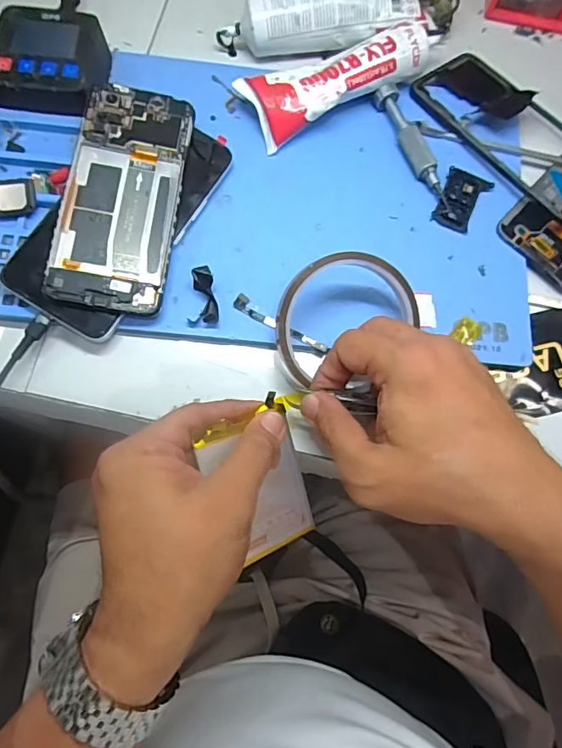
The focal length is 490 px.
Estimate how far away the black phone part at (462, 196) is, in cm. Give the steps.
Edges: (473, 174), (449, 229)
Real span parallel to the image plane ≈ 4.3 cm
Apparent span = sqrt((473 - 449)^2 + (229 - 174)^2) = 60 px
Distance from the camera = focal length * real span / apparent span = 490 * 4.3 / 60 = 35.1 cm
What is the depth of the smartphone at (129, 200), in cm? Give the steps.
Edges: (139, 89), (96, 307)
Real span parallel to the image plane ≈ 14.6 cm
Apparent span = sqrt((139 - 96)^2 + (307 - 89)^2) = 222 px
Distance from the camera = focal length * real span / apparent span = 490 * 14.6 / 222 = 32.2 cm
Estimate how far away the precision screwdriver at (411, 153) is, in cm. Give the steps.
Edges: (380, 88), (447, 208)
Real span parallel to the image plane ≈ 10.0 cm
Apparent span = sqrt((447 - 380)^2 + (208 - 88)^2) = 137 px
Distance from the camera = focal length * real span / apparent span = 490 * 10.0 / 137 = 35.8 cm
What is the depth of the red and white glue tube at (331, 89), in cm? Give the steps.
Edges: (260, 128), (439, 35)
Real span parallel to the image plane ≈ 14.7 cm
Apparent span = sqrt((439 - 260)^2 + (128 - 35)^2) = 202 px
Distance from the camera = focal length * real span / apparent span = 490 * 14.7 / 202 = 35.7 cm
